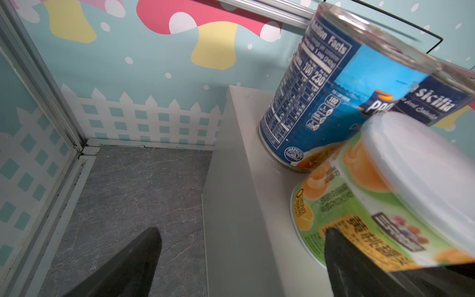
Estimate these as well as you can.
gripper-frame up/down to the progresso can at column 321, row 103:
5.9 cm up
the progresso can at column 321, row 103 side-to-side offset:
5.8 cm to the right
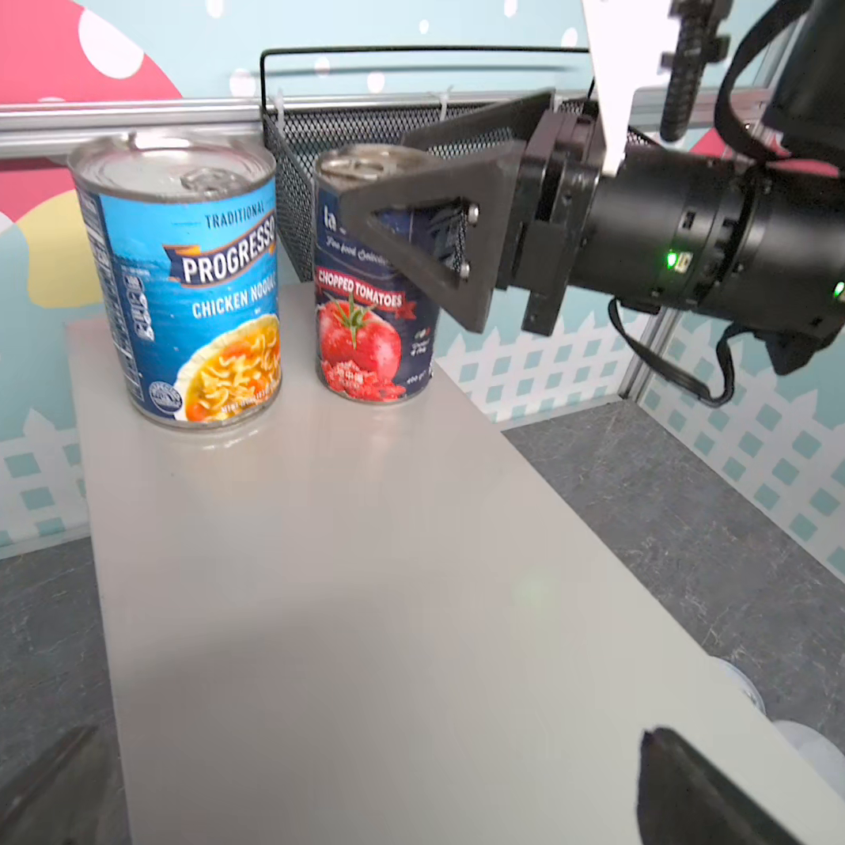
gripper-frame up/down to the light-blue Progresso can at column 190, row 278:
5.0 cm up
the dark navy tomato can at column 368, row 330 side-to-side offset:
0.3 cm to the right
